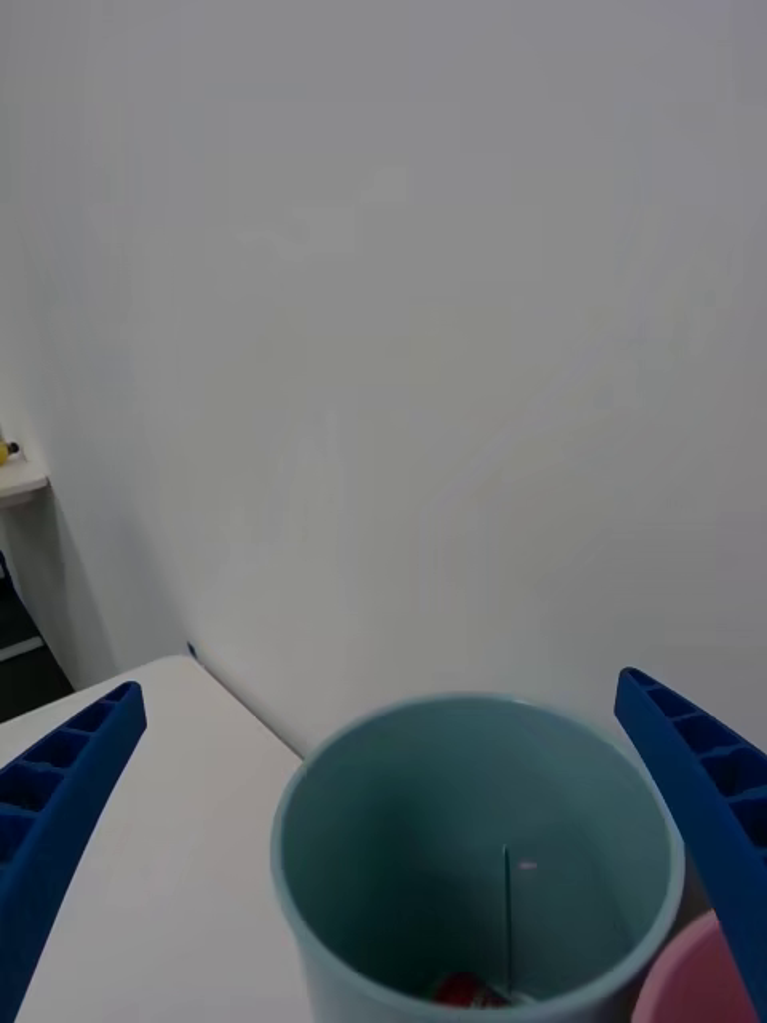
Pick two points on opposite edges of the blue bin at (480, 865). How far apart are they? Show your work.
True size ~ 15.7 cm
Edges: (270, 859), (684, 859)
Size in the image = 684 - 270 = 414 px
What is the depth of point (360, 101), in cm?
33.9
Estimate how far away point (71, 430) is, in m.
1.100
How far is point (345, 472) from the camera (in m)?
0.450
